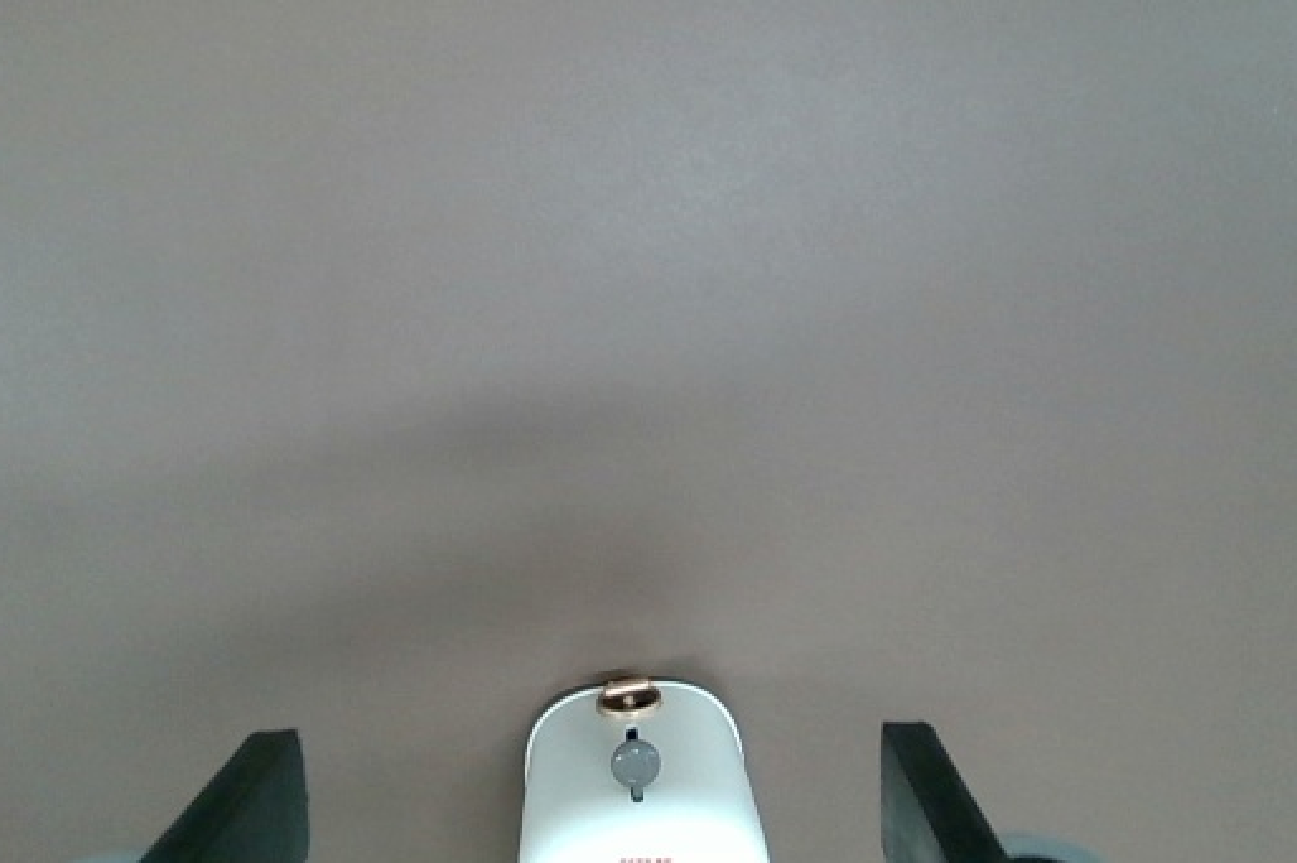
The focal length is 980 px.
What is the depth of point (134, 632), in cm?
61.1
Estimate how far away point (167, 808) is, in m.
0.627
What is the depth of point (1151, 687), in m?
0.646
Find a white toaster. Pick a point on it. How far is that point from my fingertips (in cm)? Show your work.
Where the fingertips would meet: pixel (595, 743), depth: about 16.4 cm
White toaster: pixel (649, 839), depth: about 47.4 cm
Ahead = object depth - fingertip depth = 47.4 - 16.4 = 31.0 cm
Right of the fingertips: about 0.6 cm
Down from the fingertips: about 16.1 cm
Straight-line distance = sqrt(ahead^2 + right^2 + down^2) = sqrt(31.0^2 + 0.6^2 + 16.1^2) = 34.9 cm
